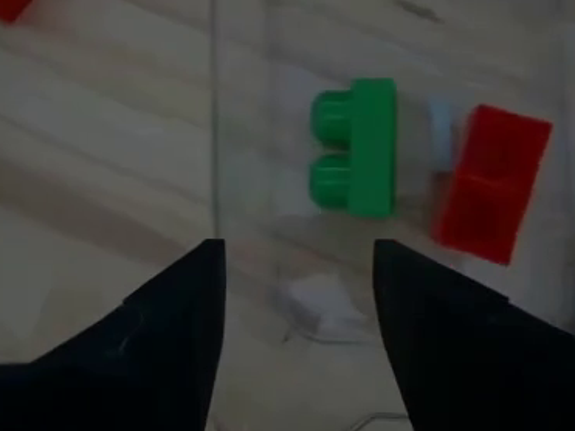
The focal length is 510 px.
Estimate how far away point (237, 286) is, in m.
0.279
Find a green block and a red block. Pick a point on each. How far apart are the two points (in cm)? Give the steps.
Green block: pixel (357, 146), depth ≈ 23.8 cm
Red block: pixel (492, 183), depth ≈ 21.8 cm
Difference in the image plane ≈ 5.7 cm
Depth difference = 23.8 - 21.8 = 2.0 cm
Distance = sqrt(difference in the image plane^2 + depth difference^2) = sqrt(5.7^2 + 2.0^2) = 6.0 cm
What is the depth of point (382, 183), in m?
0.236
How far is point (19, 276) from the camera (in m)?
0.306
